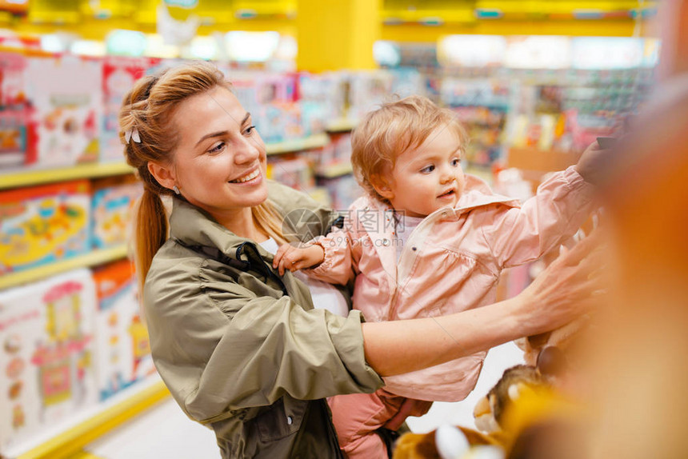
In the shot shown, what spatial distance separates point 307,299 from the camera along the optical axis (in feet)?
3.17

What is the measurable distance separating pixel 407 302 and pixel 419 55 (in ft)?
29.1

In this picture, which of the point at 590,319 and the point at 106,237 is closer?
the point at 590,319

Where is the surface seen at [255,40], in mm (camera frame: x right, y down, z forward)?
(-1831, -3918, 11438)

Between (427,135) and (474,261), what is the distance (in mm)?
182

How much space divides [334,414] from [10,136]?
5.45 feet

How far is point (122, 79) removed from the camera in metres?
2.29

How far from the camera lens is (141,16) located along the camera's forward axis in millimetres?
11031

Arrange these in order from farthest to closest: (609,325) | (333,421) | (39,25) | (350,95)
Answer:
(39,25), (350,95), (333,421), (609,325)

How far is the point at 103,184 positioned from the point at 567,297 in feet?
7.24

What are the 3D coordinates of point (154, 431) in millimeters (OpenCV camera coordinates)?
(-803, 857, 2344)

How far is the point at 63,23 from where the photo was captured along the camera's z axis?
11555mm

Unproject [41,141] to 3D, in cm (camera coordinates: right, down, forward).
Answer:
(-113, -33, 206)

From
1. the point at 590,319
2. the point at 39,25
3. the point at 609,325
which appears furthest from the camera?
the point at 39,25

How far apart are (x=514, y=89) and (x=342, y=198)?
114 inches

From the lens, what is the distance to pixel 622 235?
1.42 feet

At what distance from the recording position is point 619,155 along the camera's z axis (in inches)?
16.7

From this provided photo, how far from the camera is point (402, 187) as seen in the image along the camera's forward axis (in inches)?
30.7

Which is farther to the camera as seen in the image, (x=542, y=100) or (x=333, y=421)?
(x=542, y=100)

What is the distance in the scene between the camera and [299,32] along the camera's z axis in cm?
381

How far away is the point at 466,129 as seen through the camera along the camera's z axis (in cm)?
79

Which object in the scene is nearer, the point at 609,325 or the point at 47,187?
the point at 609,325

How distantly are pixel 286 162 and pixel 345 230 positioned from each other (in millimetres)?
2696
